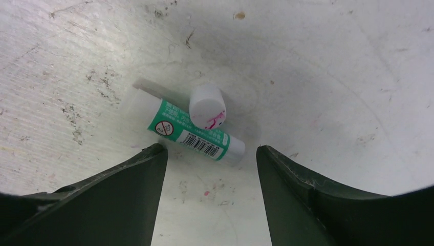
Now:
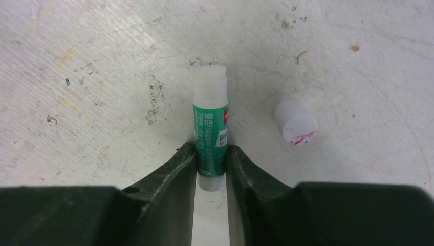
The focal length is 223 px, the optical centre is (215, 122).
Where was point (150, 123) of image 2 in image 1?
[80, 143]
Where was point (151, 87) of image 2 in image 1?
[64, 110]
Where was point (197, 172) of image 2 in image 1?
moved
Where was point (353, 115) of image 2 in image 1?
[271, 82]
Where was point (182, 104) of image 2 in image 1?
[100, 117]
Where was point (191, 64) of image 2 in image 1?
[89, 78]
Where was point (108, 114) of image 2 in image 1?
[37, 145]
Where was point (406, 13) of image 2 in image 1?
out of view
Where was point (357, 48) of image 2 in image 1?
[243, 15]
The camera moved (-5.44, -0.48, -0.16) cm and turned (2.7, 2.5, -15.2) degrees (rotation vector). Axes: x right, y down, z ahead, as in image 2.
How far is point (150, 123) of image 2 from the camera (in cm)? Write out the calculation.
In image 1: (80, 143)
Lens distortion: small
With the camera's turn undone = (80, 143) rotated by (-2.7, -2.5, 15.2) degrees = (64, 116)
Parallax in x = 64 - 150 = -86 px
Pixels from centre = 64 - 215 = -151 px
Depth = (focal length · move right - pixels from centre · move ahead) / parallax = (223 · (-5.44) - (-151) · (-0.16)) / (-86) = (-1213.12 - 24.16) / (-86) = -1237.28 / (-86) = 14.4 cm
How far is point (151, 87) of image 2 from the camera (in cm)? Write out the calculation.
In image 1: (64, 110)
Lens distortion: small
With the camera's turn undone = (64, 110) rotated by (-2.7, -2.5, 15.2) degrees = (58, 79)
Parallax in x = 58 - 151 = -93 px
Pixels from centre = 58 - 215 = -157 px
Depth = (focal length · move right - pixels from centre · move ahead) / parallax = (223 · (-5.44) - (-157) · (-0.16)) / (-93) = (-1213.12 - 25.12) / (-93) = -1238.24 / (-93) = 13.3 cm
